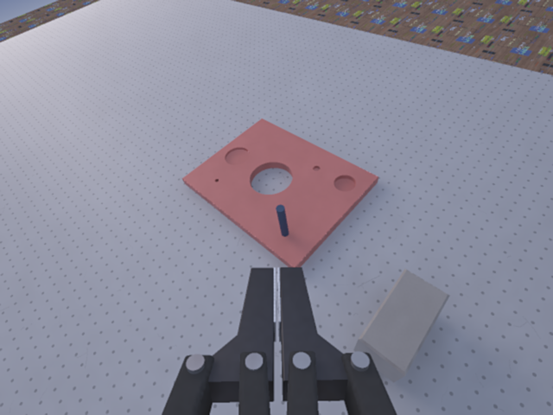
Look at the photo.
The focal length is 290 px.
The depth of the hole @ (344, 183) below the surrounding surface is 5 millimeters.
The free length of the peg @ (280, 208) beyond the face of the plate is 39 millimeters.
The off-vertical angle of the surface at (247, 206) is 90°.
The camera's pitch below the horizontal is 53°.
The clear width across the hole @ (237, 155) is 29 millimeters.
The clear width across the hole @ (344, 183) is 22 millimeters.
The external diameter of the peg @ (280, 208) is 7 millimeters.
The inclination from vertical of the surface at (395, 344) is 90°.
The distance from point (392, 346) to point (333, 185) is 155 millimeters.
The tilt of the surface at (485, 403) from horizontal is 0°.
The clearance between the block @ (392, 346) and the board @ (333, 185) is 69 millimeters.
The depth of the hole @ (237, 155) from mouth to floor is 3 millimeters.
